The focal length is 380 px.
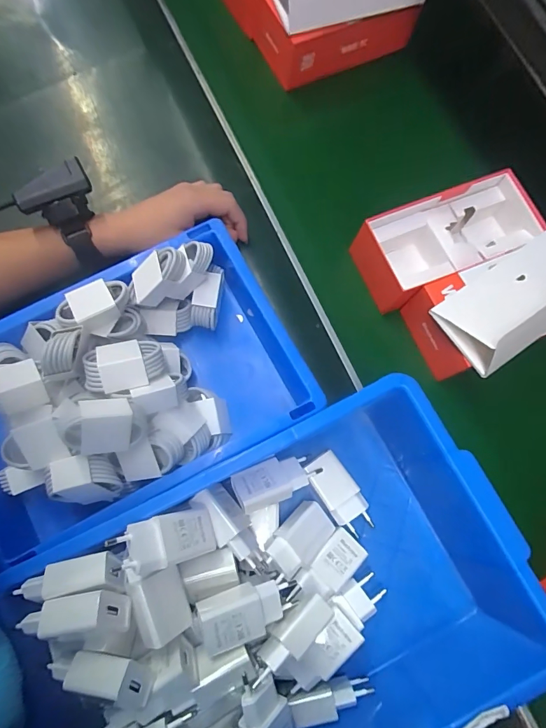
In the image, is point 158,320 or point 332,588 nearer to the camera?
point 332,588

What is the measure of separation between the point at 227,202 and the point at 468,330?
0.27 metres

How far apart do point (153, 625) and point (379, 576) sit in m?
0.21

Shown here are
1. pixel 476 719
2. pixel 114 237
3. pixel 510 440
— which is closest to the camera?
pixel 476 719

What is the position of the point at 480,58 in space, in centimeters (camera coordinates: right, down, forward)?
(42.8, -63.4, 93.1)

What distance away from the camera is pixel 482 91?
3.281ft

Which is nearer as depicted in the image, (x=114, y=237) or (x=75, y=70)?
(x=114, y=237)

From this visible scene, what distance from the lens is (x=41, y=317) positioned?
1.126 ft

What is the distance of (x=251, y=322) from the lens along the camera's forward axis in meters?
0.41

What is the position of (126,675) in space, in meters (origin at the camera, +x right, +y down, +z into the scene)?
(-0.095, 0.202, 0.221)

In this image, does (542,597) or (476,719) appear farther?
(542,597)

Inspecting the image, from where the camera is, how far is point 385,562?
1.177 ft

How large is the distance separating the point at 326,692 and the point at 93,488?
25.7 centimetres

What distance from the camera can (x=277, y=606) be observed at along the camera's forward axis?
0.29m

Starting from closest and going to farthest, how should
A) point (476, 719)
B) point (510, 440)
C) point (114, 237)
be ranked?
point (476, 719), point (114, 237), point (510, 440)

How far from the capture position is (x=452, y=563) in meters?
0.36

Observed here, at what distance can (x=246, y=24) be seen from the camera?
1.758ft

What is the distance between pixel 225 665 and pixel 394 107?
30.35 inches

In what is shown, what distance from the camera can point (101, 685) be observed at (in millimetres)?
217

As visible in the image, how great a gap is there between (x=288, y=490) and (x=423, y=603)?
0.17 m

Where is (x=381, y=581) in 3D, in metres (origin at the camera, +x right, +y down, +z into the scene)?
(0.101, 0.207, 0.352)

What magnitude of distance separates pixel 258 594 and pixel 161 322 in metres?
0.26

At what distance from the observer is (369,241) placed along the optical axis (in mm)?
431
